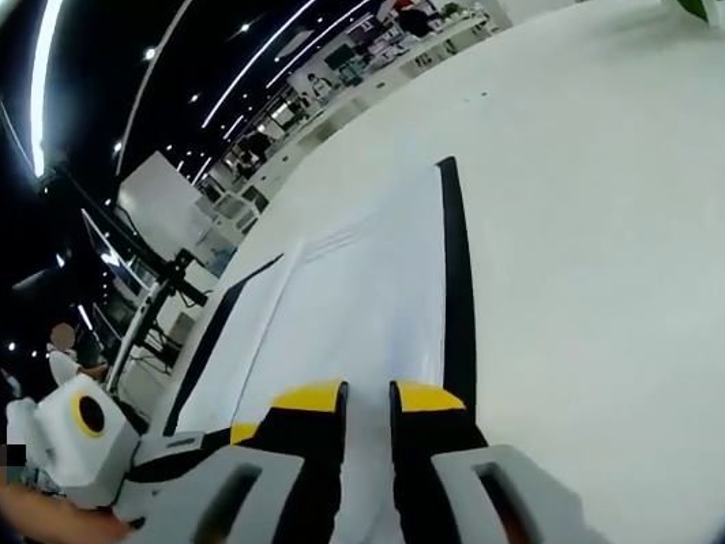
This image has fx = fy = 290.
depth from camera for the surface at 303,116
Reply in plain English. The depth of the surface at 303,116 is 539.4 cm.
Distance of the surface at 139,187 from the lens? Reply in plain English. From the lens, the surface at 139,187 is about 334.0 cm away.
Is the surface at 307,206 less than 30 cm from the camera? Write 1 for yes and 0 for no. 0
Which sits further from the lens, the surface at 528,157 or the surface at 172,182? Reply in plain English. Between the surface at 172,182 and the surface at 528,157, the object deeper in the scene is the surface at 172,182.
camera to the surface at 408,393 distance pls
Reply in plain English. From the viewpoint of this photo, the surface at 408,393 is 10.4 cm away.
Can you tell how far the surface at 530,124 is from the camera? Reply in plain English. The surface at 530,124 has a depth from the camera of 20.6 cm.
